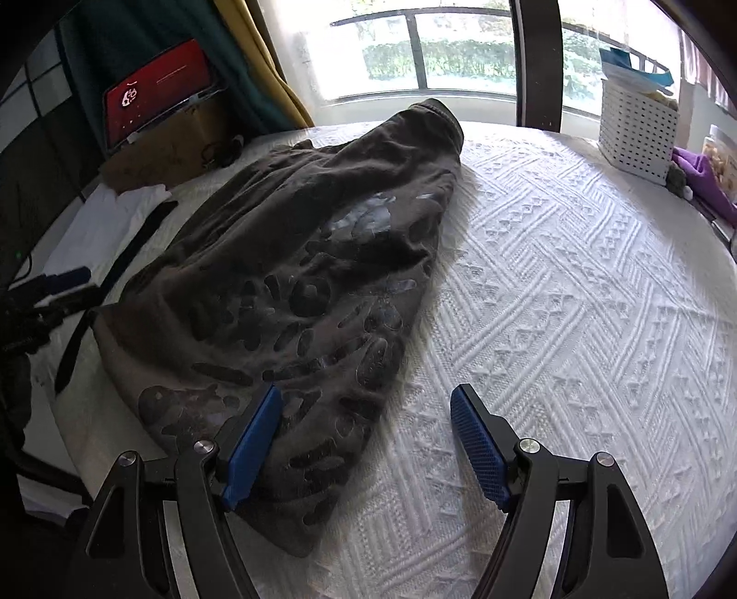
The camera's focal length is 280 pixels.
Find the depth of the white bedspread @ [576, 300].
The camera is 130 mm from the white bedspread @ [576, 300].
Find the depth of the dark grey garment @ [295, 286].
The camera is 155 mm from the dark grey garment @ [295, 286].
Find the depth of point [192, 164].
The camera is 372 mm from point [192, 164].
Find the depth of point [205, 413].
The camera is 117 mm from point [205, 413].
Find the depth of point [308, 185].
The camera is 170 mm from point [308, 185].
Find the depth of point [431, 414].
The camera is 117 mm from point [431, 414].
